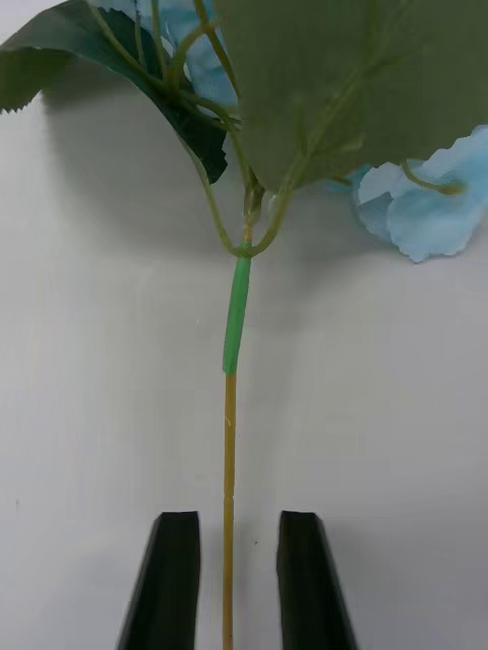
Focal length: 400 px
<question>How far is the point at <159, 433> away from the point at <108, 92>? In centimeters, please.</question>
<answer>13.0</answer>
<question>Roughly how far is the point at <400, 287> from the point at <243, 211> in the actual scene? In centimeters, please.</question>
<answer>6.3</answer>
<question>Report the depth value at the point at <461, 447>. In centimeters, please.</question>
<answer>13.5</answer>
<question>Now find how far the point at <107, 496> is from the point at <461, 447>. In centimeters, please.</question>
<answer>12.0</answer>
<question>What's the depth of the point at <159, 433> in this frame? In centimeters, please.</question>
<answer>13.4</answer>
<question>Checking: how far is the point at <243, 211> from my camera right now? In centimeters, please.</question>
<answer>14.6</answer>
